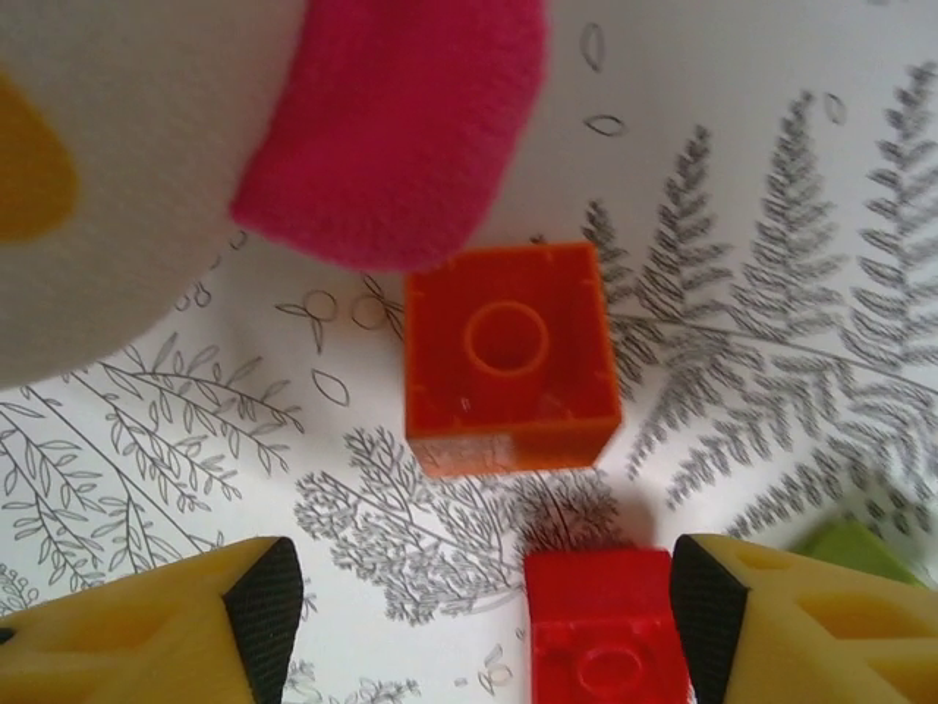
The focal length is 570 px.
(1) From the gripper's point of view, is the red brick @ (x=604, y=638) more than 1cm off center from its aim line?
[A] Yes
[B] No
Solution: A
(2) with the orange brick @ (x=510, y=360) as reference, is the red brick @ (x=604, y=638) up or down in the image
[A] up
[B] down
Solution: B
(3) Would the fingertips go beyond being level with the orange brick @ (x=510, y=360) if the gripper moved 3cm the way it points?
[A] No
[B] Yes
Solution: B
